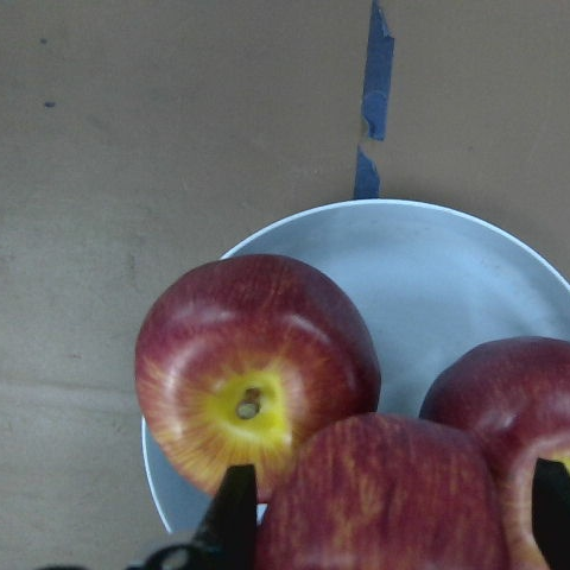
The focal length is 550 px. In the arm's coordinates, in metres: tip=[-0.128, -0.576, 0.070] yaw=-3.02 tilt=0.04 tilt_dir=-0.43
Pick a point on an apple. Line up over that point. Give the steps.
Apple: pixel (378, 493)
Going straight down, the gripper lands at: (387, 417)
Offset right in the picture ≈ -0.005 m
Offset up in the picture ≈ 0.018 m, after correcting for the viewing angle (in raw pixels, the point is below the landing spot)
Picture right, in the arm's axes = (cos(yaw), sin(yaw)) = (cos(-3.02), sin(-3.02)) = (-0.993, -0.121)
Picture up, in the arm's axes = (-sin(yaw), cos(yaw)) = (0.121, -0.993)
Move = offset right × picture right + offset up × picture up = -0.005 × (-0.993, -0.121) + 0.018 × (0.121, -0.993) = (0.007, -0.017) m
New position = tip + move = (-0.128, -0.576) + (0.007, -0.017) = (-0.121, -0.593) m
Distance to move = √(0.007² + (-0.017)²) = 0.018 m
Lined up before moving (within 0.02 m)? 0.018 < 0.02, so yes
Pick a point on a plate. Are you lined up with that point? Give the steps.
Plate: pixel (444, 267)
Going straight down, the gripper lands at: (387, 417)
Offset right in the picture ≈ 0.023 m
Offset up in the picture ≈ 0.062 m
Picture right, in the arm's axes = (cos(yaw), sin(yaw)) = (cos(-3.02), sin(-3.02)) = (-0.993, -0.121)
Picture up, in the arm's axes = (-sin(yaw), cos(yaw)) = (0.121, -0.993)
Move = offset right × picture right + offset up × picture up = 0.023 × (-0.993, -0.121) + 0.062 × (0.121, -0.993) = (-0.015, -0.064) m
New position = tip + move = (-0.128, -0.576) + (-0.015, -0.064) = (-0.143, -0.640) m
Distance to move = √((-0.015)² + (-0.064)²) = 0.066 m
Lined up (within 0.02 m)? 0.066 ≥ 0.02, so no
